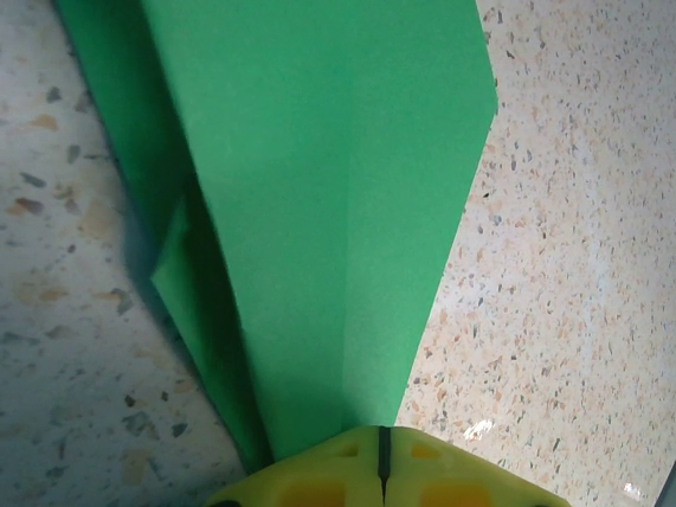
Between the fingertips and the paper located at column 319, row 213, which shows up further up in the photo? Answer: The paper located at column 319, row 213
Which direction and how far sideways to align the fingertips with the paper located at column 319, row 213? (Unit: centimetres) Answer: Left: 1.2 cm
